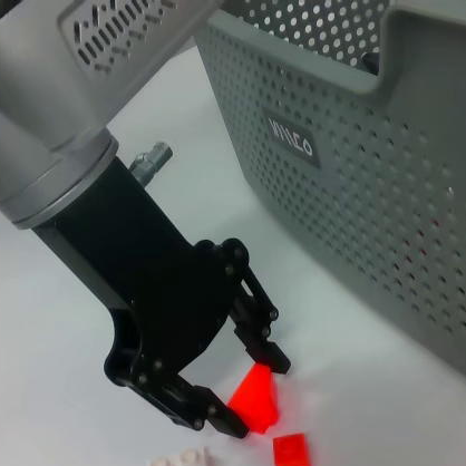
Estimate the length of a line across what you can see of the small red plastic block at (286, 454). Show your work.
True size ≈ 1.6 cm
Endpoints: (274, 457), (307, 451)
Size in pixels = √((307 − 274)² + (457 − 451)²) = 34 px
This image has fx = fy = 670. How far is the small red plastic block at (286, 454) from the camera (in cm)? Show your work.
Distance from the camera = focal length × true size / size in pixels = 670 × 1.6 / 34 = 31.5 cm
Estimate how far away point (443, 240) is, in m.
0.27
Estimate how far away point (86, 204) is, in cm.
24.1
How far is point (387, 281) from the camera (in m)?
0.33
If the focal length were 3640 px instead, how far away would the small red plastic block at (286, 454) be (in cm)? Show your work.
Distance from the camera = focal length × true size / size in pixels = 3640 × 1.6 / 34 = 171.3 cm
